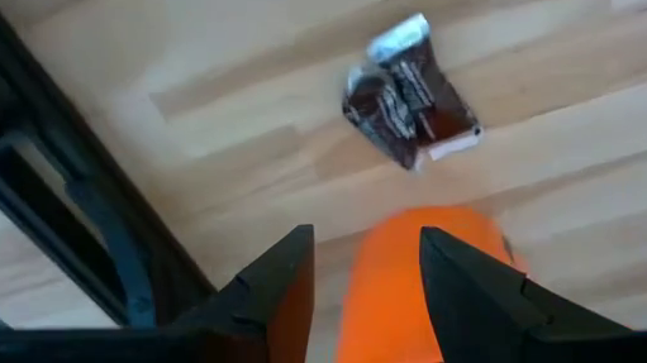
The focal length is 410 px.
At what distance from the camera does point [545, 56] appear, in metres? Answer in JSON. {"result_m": 0.203}
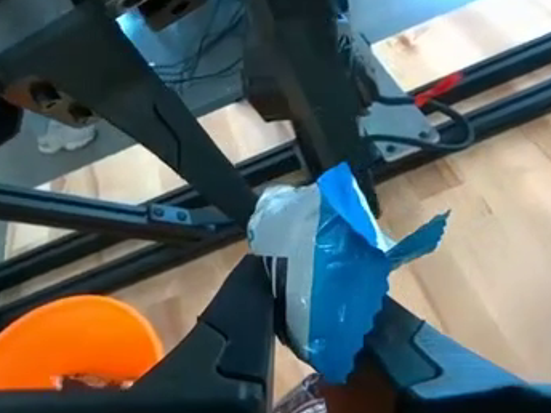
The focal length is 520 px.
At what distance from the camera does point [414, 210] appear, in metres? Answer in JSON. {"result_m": 0.434}
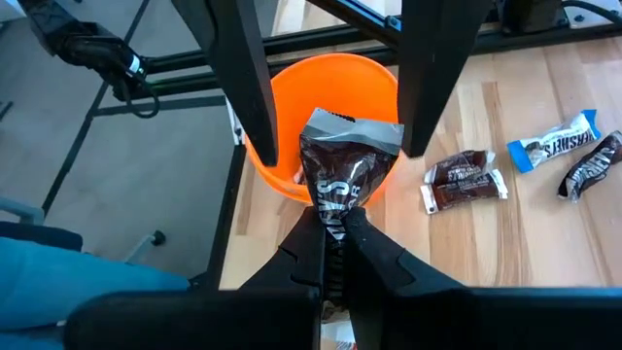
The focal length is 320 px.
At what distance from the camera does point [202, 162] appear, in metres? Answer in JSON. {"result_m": 1.542}
